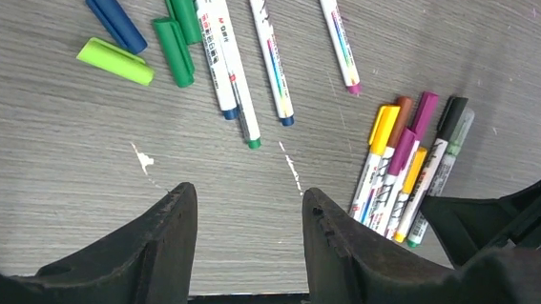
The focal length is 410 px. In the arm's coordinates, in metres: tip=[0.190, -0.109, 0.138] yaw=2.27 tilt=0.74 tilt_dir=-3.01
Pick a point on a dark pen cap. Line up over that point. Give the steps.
Dark pen cap: pixel (458, 102)
Spot straight below the gripper: (161, 122)
Gap right in the image ≈ 0.253 m
Gap up in the image ≈ -0.004 m
Image right, in the arm's axes = (cos(yaw), sin(yaw)) = (cos(2.27), sin(2.27)) = (-0.644, 0.765)
Image up, in the arm's axes = (-sin(yaw), cos(yaw)) = (-0.765, -0.644)
Move = gap right · image right + gap up · image up = 0.253 · (-0.644, 0.765) + (-0.004) · (-0.765, -0.644) = (-0.160, 0.196) m
Target = tip + move = (0.190, -0.109) + (-0.160, 0.196) = (0.030, 0.087) m
Distance to move = √((-0.160)² + 0.196²) = 0.253 m
Lined up before moving (within 0.02 m)? 0.253 ≥ 0.02, so no
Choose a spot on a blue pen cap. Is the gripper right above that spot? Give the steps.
Blue pen cap: pixel (104, 6)
Spot straight below the gripper: (161, 122)
Gap right in the image ≈ -0.030 m
Gap up in the image ≈ 0.068 m
Image right, in the arm's axes = (cos(yaw), sin(yaw)) = (cos(2.27), sin(2.27)) = (-0.644, 0.765)
Image up, in the arm's axes = (-sin(yaw), cos(yaw)) = (-0.765, -0.644)
Move = gap right · image right + gap up · image up = -0.030 · (-0.644, 0.765) + 0.068 · (-0.765, -0.644) = (-0.033, -0.067) m
Target = tip + move = (0.190, -0.109) + (-0.033, -0.067) = (0.157, -0.176) m
Distance to move = √((-0.033)² + (-0.067)²) = 0.075 m
Lined up (within 0.02 m)? 0.075 ≥ 0.02, so no
